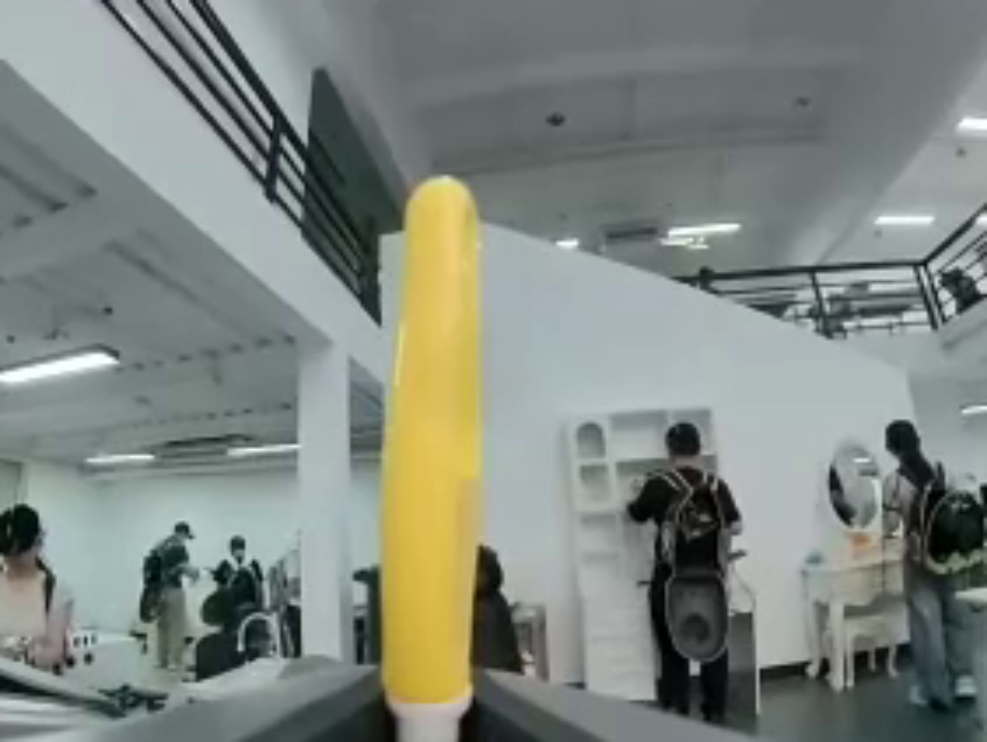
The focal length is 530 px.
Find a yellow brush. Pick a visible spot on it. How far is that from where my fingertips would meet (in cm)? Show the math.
Where the fingertips would meet: pixel (411, 659), depth ~ 10.7 cm
Yellow brush: pixel (428, 526), depth ~ 7.7 cm
Forward = object depth - fingertip depth = 7.7 - 10.7 = -3.0 cm
Right of the fingertips ~ 0.5 cm
Down from the fingertips ~ -3.6 cm
Total distance = sqrt(forward**2 + right**2 + down**2) = sqrt((-3.0)**2 + 0.5**2 + (-3.6)**2) = 4.7 cm
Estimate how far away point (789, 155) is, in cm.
563.3
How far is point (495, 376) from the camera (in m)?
3.657
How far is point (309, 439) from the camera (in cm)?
319.7
